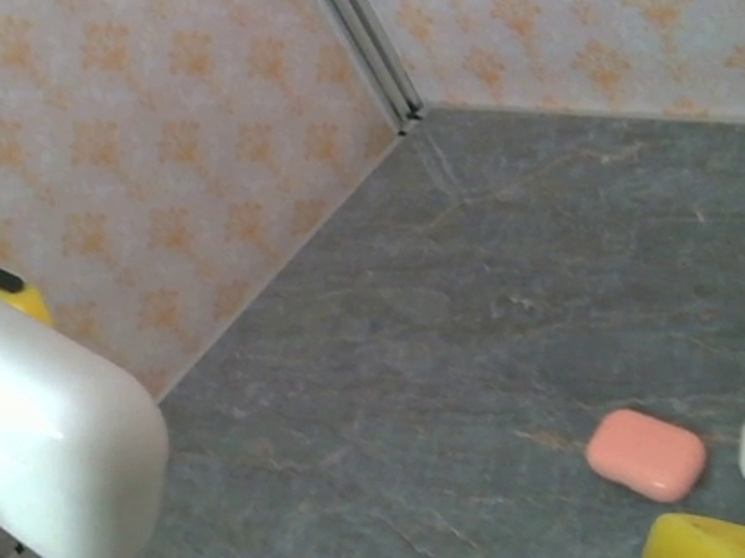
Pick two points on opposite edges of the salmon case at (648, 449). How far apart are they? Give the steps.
True size ≈ 4.4 cm
Edge pixels: (631, 488), (662, 419)
Apparent size = √((662 - 631)² + (488 - 419)²) = 76 px
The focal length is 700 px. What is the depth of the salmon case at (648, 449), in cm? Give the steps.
Distance = focal length × true size / apparent size = 700 × 4.4 / 76 = 40.5 cm
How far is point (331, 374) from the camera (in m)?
0.617
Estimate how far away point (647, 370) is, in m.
0.452
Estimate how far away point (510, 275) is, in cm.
57.8
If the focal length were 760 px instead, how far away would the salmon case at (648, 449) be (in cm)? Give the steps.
Distance = focal length × true size / apparent size = 760 × 4.4 / 76 = 44.0 cm
